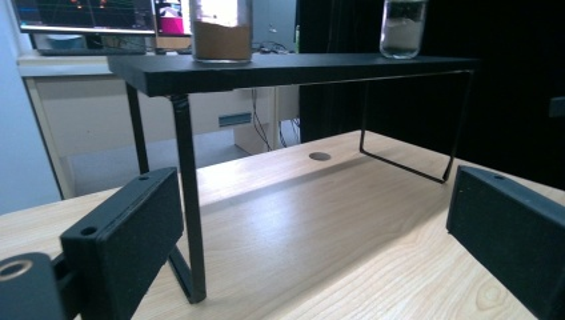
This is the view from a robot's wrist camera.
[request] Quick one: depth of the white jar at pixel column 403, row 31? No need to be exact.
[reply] Around 522 millimeters.
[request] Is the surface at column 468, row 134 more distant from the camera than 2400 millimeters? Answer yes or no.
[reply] no
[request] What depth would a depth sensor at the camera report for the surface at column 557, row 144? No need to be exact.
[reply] Close to 899 millimeters.
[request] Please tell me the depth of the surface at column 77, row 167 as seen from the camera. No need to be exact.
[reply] 2238 millimeters, roughly.
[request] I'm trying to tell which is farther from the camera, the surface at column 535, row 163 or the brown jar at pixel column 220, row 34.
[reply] The surface at column 535, row 163 sits farther back.
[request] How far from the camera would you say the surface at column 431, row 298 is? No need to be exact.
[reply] Around 345 millimeters.
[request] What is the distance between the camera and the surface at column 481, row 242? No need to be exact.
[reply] 85 millimeters, roughly.
